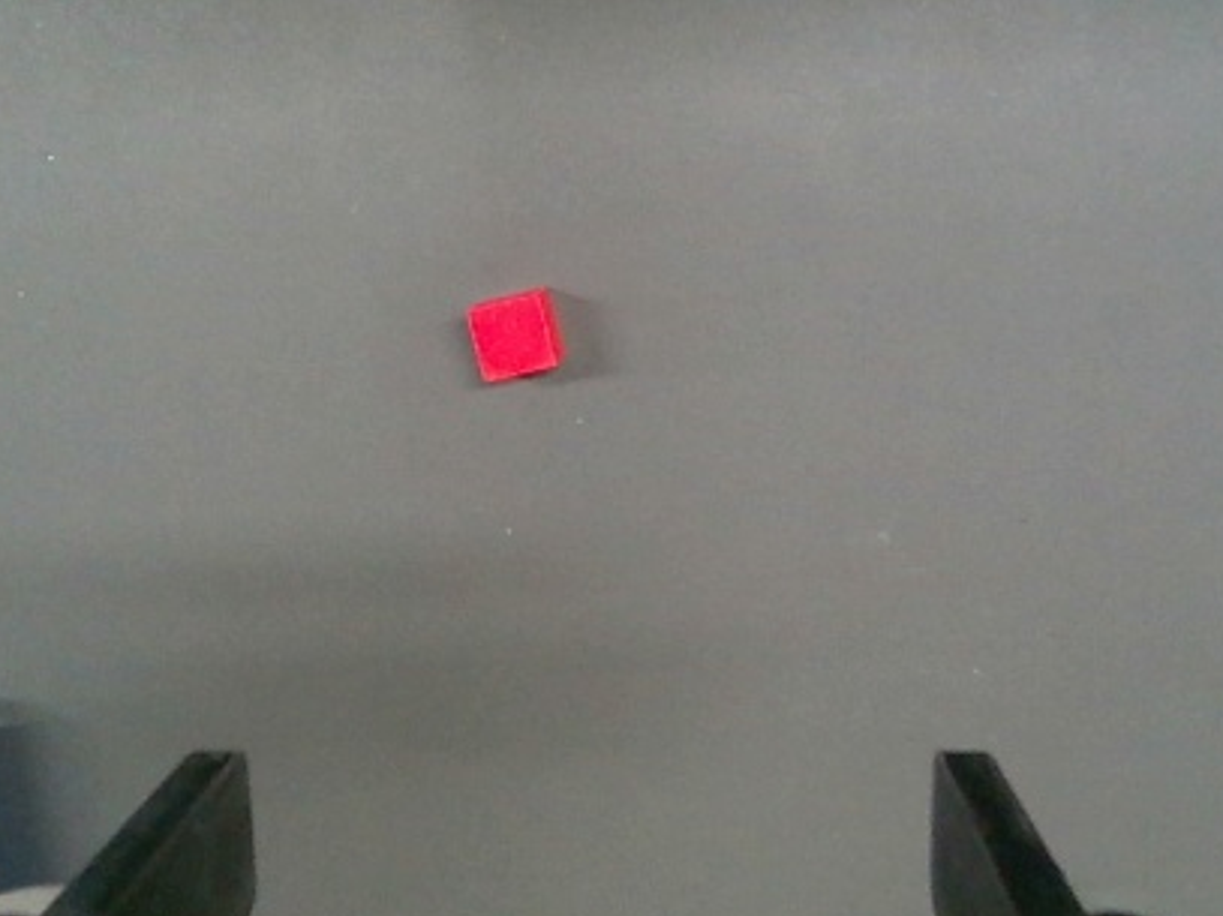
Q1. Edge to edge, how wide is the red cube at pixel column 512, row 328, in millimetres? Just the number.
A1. 44

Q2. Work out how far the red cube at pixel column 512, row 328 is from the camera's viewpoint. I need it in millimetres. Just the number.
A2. 576

